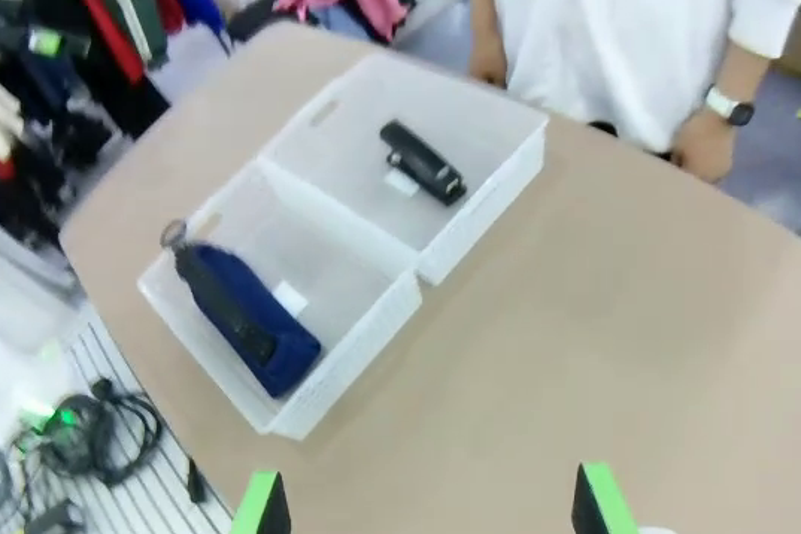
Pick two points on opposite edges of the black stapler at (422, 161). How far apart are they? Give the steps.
Real size ≈ 4.1 cm
Opposite edges: (410, 176), (433, 149)
Size in the image = √((433 − 410)² + (176 − 149)²) = 35 px
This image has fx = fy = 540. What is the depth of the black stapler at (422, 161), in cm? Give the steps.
Distance = focal length × real size / size in the image = 540 × 4.1 / 35 = 63.3 cm
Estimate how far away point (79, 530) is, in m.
0.712
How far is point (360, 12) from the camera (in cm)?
198.1
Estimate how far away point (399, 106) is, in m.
0.702
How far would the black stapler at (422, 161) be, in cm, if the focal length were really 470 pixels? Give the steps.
Distance = focal length × real size / size in the image = 470 × 4.1 / 35 = 55.1 cm
